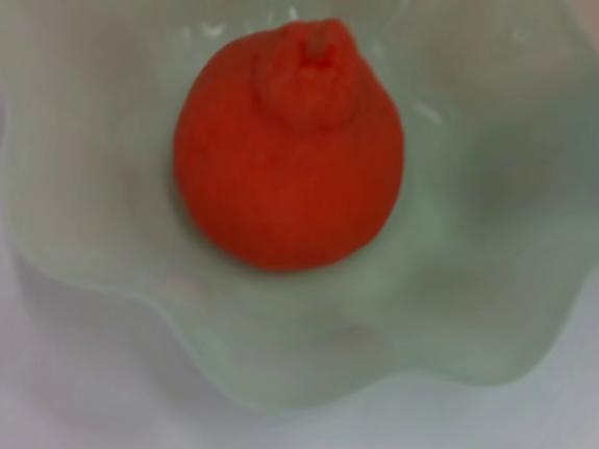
1. Does a 16 cm opening suffice to grasp the orange at 285,147 across its width?
A) Yes
B) No
A)
2. Q: distance between the pale green fruit plate at 500,312 and the orange at 285,147?
A) 16.0 cm
B) 8.9 cm
B)
3. Range to the pale green fruit plate at 500,312?
A) 8.1 cm
B) 21.0 cm
C) 5.1 cm
D) 13.1 cm
B)
